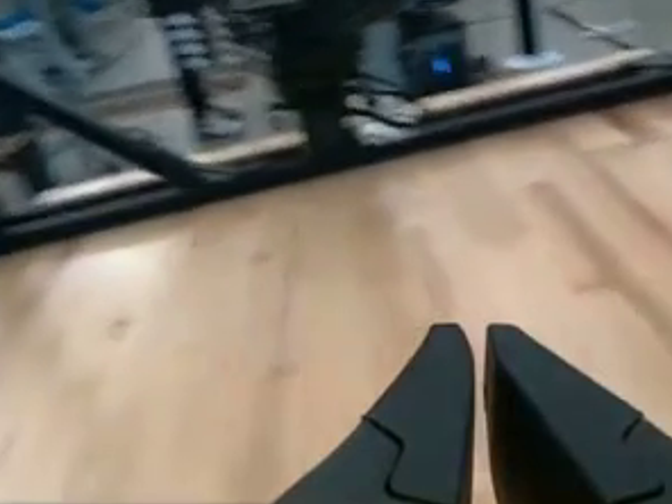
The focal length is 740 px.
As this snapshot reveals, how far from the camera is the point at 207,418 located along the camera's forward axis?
434 mm

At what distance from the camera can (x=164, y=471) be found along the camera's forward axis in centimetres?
40.2

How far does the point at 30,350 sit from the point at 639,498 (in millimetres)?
571

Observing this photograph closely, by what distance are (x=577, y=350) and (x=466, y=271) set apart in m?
0.12

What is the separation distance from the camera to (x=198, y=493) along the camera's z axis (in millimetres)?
379

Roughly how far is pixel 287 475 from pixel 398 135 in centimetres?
44.8

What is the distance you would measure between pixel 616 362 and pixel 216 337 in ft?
0.87

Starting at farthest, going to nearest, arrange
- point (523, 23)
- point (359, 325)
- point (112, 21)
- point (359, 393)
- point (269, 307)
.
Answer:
point (112, 21)
point (523, 23)
point (269, 307)
point (359, 325)
point (359, 393)

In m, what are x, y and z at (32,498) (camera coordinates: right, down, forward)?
(-0.160, 0.131, 0.411)

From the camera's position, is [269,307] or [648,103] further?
[648,103]

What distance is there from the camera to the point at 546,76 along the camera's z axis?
0.82m

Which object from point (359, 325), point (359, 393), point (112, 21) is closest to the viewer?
point (359, 393)

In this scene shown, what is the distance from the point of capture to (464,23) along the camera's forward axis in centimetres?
276.6

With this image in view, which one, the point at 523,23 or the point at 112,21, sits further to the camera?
the point at 112,21

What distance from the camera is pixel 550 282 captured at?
0.47 m

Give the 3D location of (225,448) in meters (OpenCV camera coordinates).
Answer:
(-0.058, 0.106, 0.406)

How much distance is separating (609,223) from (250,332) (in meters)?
0.27

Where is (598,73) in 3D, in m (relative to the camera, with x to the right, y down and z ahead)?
(0.287, -0.195, 0.778)

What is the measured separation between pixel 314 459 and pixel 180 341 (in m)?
0.18

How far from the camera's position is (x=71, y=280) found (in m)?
0.67

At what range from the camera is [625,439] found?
0.222 feet

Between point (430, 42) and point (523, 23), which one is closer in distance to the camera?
point (430, 42)

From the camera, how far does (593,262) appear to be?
47.4 cm
